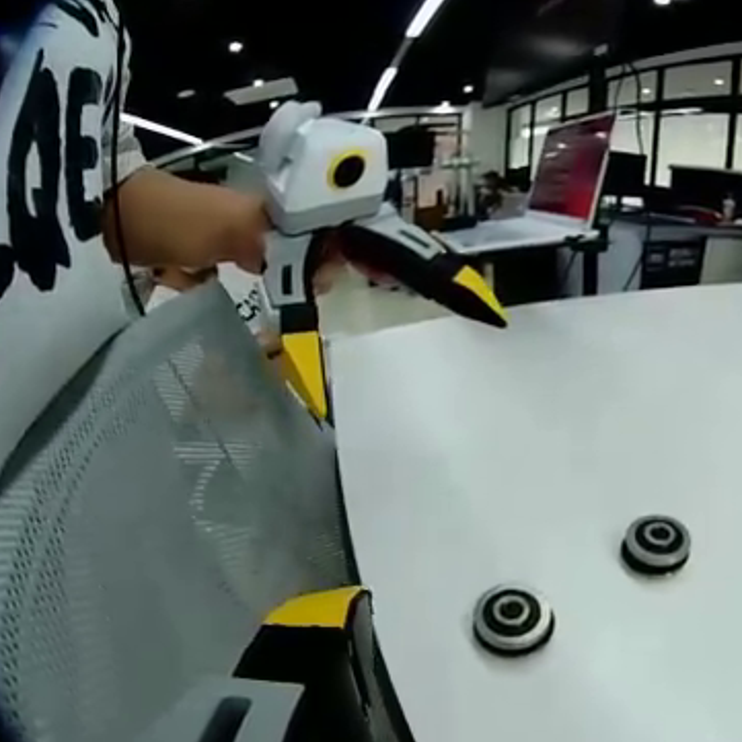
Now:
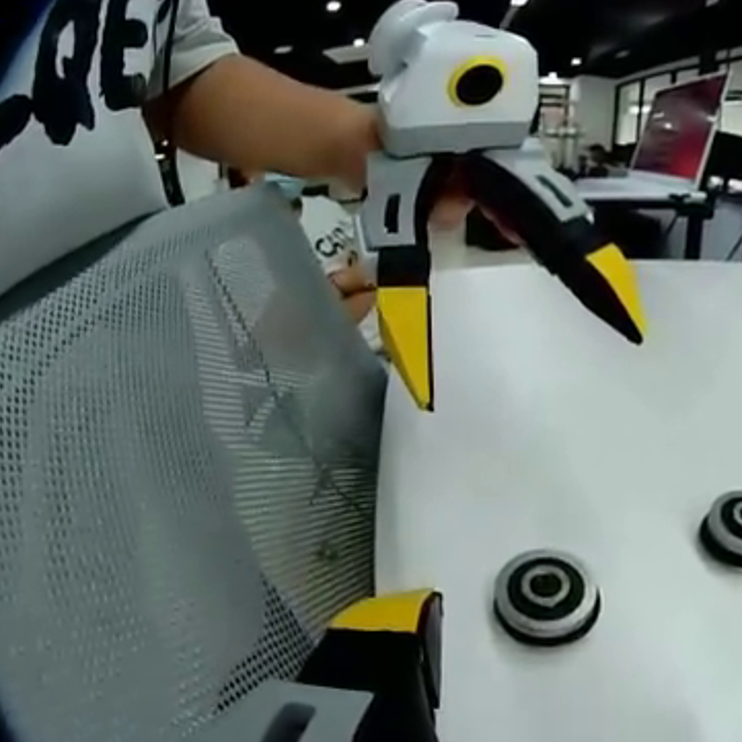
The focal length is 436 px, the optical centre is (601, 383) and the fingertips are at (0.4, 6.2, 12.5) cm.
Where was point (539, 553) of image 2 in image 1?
[502, 587]
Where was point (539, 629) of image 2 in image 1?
[510, 644]
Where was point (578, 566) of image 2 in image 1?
[533, 592]
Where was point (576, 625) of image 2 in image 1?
[538, 637]
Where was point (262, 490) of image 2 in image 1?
[240, 563]
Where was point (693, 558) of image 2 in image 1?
[619, 572]
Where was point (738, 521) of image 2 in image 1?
[650, 539]
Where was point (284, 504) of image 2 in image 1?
[260, 572]
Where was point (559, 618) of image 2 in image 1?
[525, 634]
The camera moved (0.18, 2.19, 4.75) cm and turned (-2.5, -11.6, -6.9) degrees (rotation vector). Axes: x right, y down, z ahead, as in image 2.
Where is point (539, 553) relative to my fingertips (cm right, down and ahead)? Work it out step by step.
Match in image 1: (502, 587)
Lens distortion: too large to triangulate
Estimated depth ≈ 17.8 cm
Right of the camera ≈ -2.7 cm
Down from the camera ≈ 7.4 cm
Offset = (right, down, depth) - fingertips = (-2.7, 7.4, 17.8) - (0.4, 6.2, 12.5) = (-3.1, 1.2, 5.3) cm
Between the fingers? no
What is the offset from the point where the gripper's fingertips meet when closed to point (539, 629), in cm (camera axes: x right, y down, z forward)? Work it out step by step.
Match in image 1: (510, 644)
Lens distortion: too large to triangulate
Estimated depth ≈ 14.6 cm
Right of the camera ≈ -2.4 cm
Down from the camera ≈ 9.4 cm
Offset = (right, down, depth) - fingertips = (-2.4, 9.4, 14.6) - (0.4, 6.2, 12.5) = (-2.8, 3.2, 2.1) cm
Between the fingers? no
